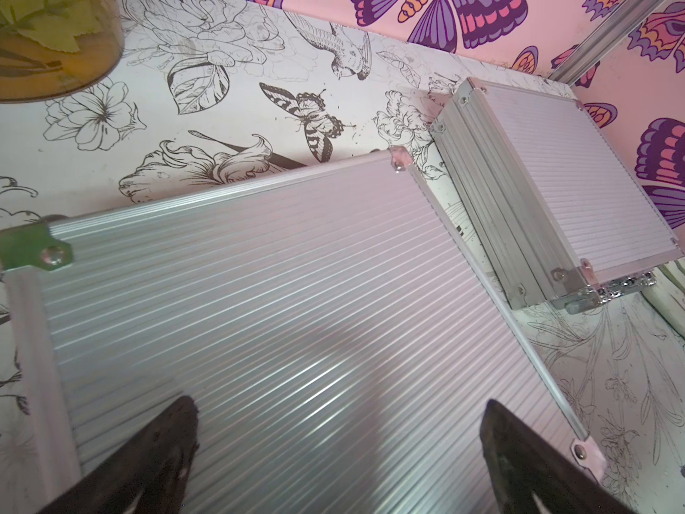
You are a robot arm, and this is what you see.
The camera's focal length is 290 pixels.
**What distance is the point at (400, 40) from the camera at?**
15.4 in

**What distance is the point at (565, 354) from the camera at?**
10.6 in

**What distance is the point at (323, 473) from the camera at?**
4.2 in

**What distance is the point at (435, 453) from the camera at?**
4.8 in

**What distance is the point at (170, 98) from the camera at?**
8.6 in

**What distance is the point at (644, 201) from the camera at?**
12.5 in

